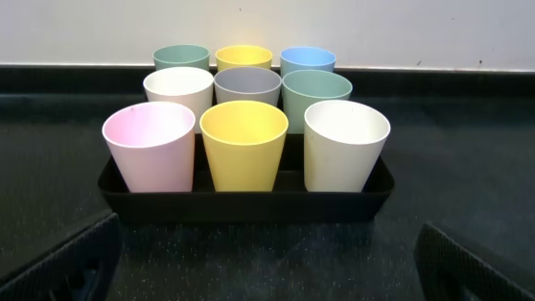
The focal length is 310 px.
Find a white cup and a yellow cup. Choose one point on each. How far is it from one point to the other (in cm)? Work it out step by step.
White cup: pixel (347, 129), depth ≈ 29.5 cm
Yellow cup: pixel (244, 125), depth ≈ 29.4 cm
Offset in the image plane ≈ 9.7 cm
Depth offset = 29.5 − 29.4 = 0.1 cm
Total distance = √(offset in the image plane² + depth offset²) = √(9.7² + 0.1²) = 9.7 cm
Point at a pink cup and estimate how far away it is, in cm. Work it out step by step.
Location: (149, 134)
Edge pixels: (149, 103), (149, 191)
Size in the image = 191 − 103 = 88 px
Physical size ≈ 7.8 cm
Depth = focal length × physical size / size in the image = 310 × 7.8 / 88 = 27.5 cm
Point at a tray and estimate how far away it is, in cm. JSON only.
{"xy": [293, 205], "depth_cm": 26.5}
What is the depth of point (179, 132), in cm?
28.2
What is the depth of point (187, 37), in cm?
45.2
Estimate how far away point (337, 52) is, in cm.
46.7
